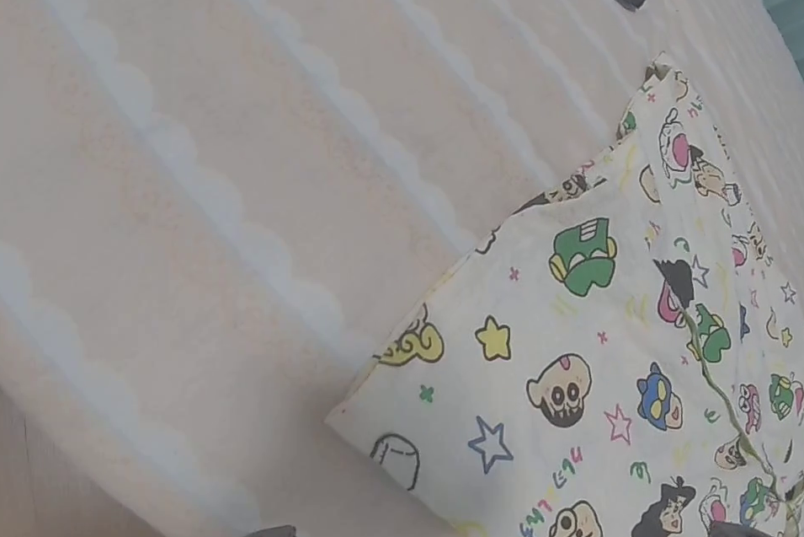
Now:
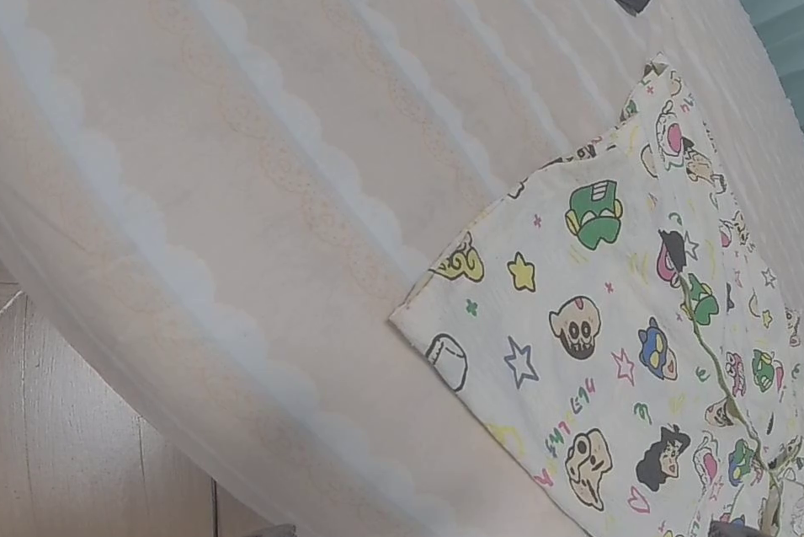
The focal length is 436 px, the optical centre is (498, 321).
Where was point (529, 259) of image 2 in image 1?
[503, 321]
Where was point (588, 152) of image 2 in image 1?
[577, 184]
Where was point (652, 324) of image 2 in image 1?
[653, 370]
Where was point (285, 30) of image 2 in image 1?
[201, 88]
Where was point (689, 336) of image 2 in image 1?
[697, 379]
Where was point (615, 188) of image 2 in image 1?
[607, 226]
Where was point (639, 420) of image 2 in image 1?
[636, 480]
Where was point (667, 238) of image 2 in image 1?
[670, 270]
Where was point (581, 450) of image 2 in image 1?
[565, 526]
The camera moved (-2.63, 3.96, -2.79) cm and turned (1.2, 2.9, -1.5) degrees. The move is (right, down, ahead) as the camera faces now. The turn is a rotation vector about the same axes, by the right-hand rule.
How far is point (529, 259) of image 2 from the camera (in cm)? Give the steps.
In image 1: (503, 321)
Lens distortion: small
With the camera's turn undone = (503, 321) rotated by (-1.2, -2.9, 1.5) degrees = (481, 330)
Shift in y = 330 - 259 = 71 px
Pixels from centre = 330 - 321 = 9 px
Depth = (focal length * move down - pixels from centre * move ahead) / shift = (436 * 3.96 - 9 * (-2.79)) / 71 = (1726.56 - (-25.11)) / 71 = 1751.67 / 71 = 24.7 cm
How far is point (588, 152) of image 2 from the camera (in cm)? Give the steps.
In image 1: (577, 184)
Lens distortion: too large to triangulate
Estimated depth ~ 28.4 cm
